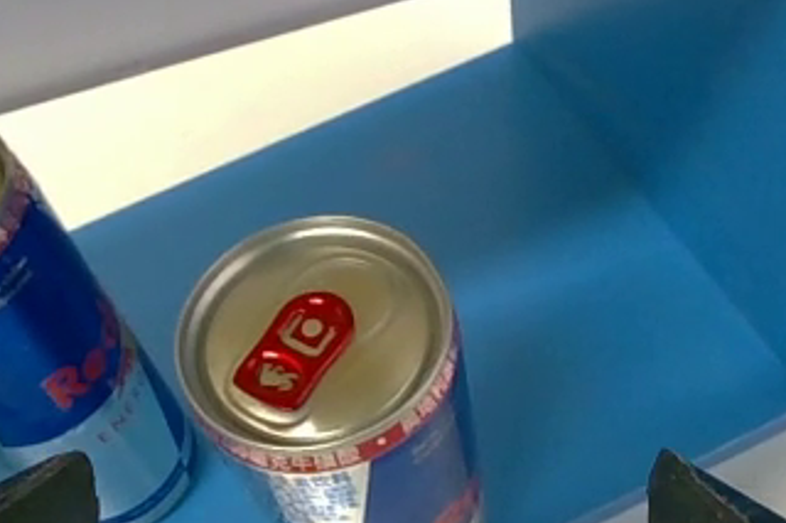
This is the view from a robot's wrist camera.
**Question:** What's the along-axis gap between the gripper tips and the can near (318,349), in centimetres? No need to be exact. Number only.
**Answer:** 3

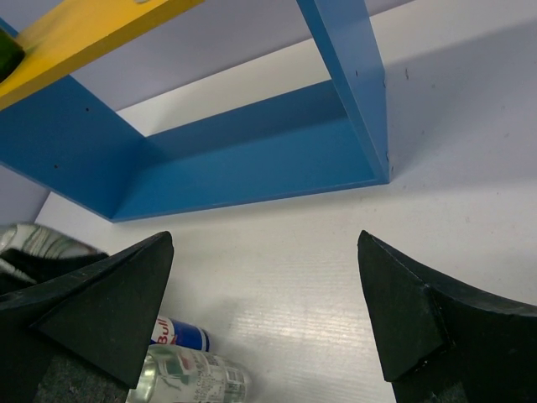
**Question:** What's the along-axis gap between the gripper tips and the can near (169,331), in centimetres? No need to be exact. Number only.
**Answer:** 3

